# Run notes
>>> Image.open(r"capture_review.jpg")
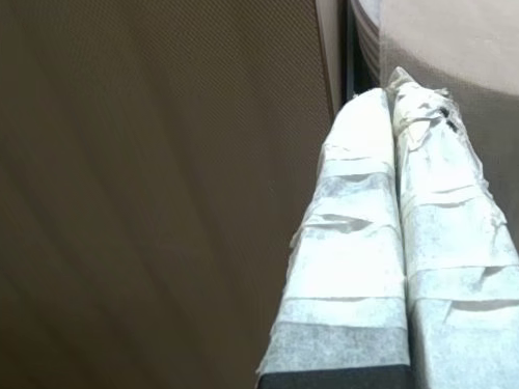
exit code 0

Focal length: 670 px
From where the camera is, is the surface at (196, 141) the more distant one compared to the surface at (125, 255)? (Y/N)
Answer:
N
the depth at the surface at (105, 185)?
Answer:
The surface at (105, 185) sits about 352 millimetres away.
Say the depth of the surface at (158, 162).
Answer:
Approximately 334 millimetres.
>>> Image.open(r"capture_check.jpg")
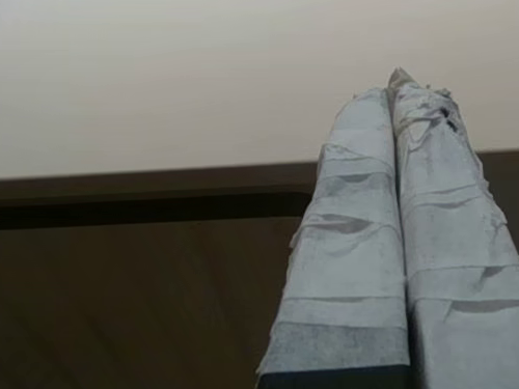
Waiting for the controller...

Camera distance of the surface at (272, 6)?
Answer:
Roughly 382 millimetres.
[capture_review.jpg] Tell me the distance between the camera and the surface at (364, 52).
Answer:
The depth is 384 millimetres.
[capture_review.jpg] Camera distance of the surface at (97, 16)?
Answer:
I'd say 269 millimetres.
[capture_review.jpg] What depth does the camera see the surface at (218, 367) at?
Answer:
It's about 503 millimetres away.
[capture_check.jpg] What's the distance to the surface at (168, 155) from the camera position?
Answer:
It's about 310 millimetres away.
